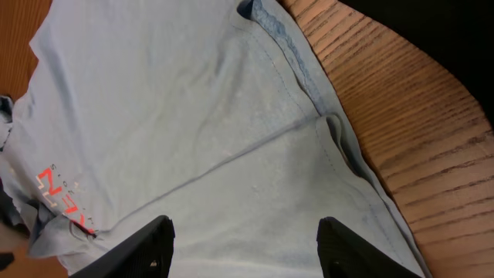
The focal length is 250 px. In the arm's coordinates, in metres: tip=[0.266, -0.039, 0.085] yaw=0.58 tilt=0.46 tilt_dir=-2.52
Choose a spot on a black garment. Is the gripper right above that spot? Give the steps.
Black garment: pixel (446, 26)
Where the gripper would land: (307, 136)
Offset right in the image ≈ 0.059 m
Offset up in the image ≈ 0.069 m
Image right, in the arm's axes = (cos(yaw), sin(yaw)) = (cos(0.58), sin(0.58)) = (0.836, 0.548)
Image up, in the arm's axes = (-sin(yaw), cos(yaw)) = (-0.548, 0.836)
Move = offset right * image right + offset up * image up = 0.059 * (0.836, 0.548) + 0.069 * (-0.548, 0.836) = (0.012, 0.090) m
Goal = tip + move = (0.266, -0.039) + (0.012, 0.090) = (0.278, 0.051) m
Distance to move = sqrt(0.012^2 + 0.090^2) = 0.091 m
Lined up (within 0.02 m)? 0.091 >= 0.02, so no
